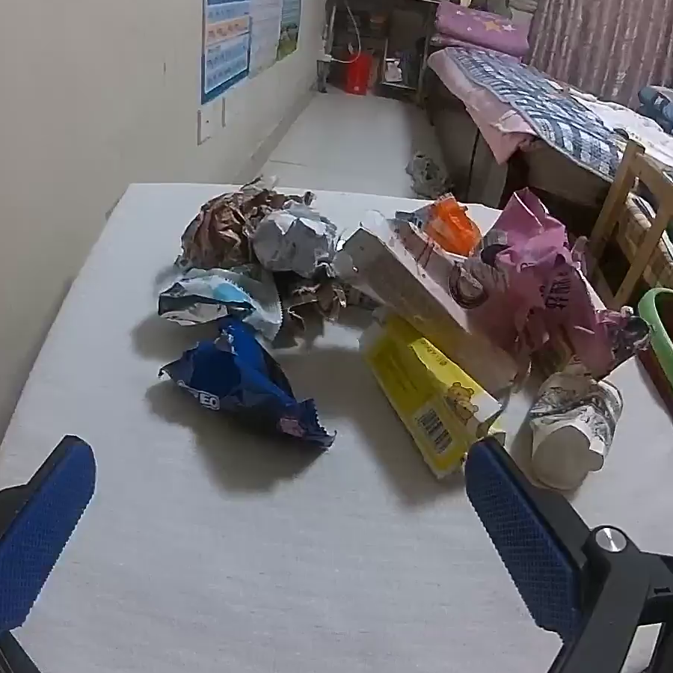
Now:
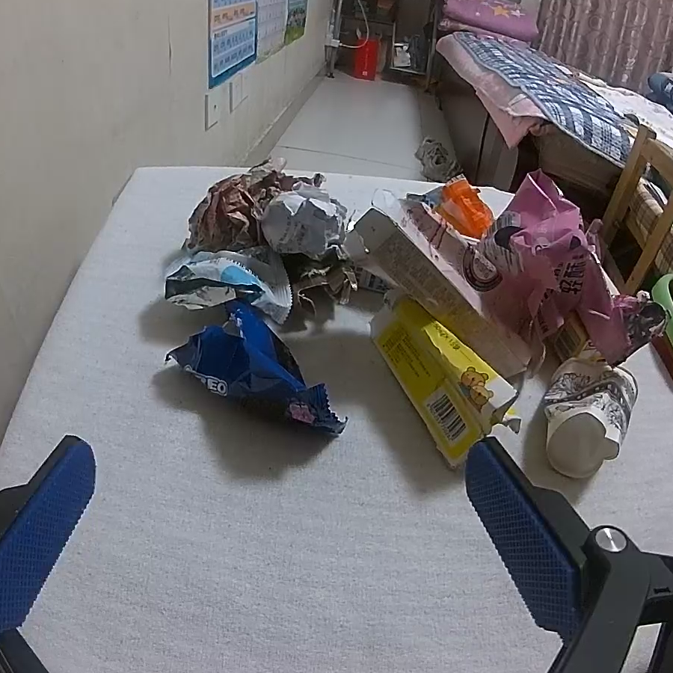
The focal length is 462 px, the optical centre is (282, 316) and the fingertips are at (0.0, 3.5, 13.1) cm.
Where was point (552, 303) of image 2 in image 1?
[538, 319]
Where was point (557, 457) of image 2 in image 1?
[543, 469]
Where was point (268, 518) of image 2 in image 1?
[262, 529]
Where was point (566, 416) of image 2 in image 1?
[551, 429]
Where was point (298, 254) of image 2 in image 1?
[289, 272]
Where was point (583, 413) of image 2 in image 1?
[568, 426]
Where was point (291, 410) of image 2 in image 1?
[282, 424]
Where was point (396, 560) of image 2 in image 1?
[388, 570]
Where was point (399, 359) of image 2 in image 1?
[388, 374]
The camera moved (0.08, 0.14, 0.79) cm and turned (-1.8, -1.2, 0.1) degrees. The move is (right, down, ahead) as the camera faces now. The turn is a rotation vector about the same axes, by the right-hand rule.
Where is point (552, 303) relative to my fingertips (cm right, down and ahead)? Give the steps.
Same point in image 1: (538, 319)
Lens distortion: too large to triangulate
Estimated depth ≈ 29.3 cm
Right of the camera ≈ 19.5 cm
Down from the camera ≈ -0.9 cm
Offset = (right, down, depth) - fingertips = (19.5, -0.9, 29.3) - (0.0, 3.5, 13.1) = (19.5, -4.4, 16.2) cm
Between the fingers? no
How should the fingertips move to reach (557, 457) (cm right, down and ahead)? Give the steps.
Same point in image 1: (543, 469)
Lens distortion: too large to triangulate
Estimated depth ≈ 24.7 cm
Right of the camera ≈ 17.6 cm
Down from the camera ≈ 9.0 cm
Offset = (right, down, depth) - fingertips = (17.6, 9.0, 24.7) - (0.0, 3.5, 13.1) = (17.6, 5.5, 11.6) cm
Between the fingers? no
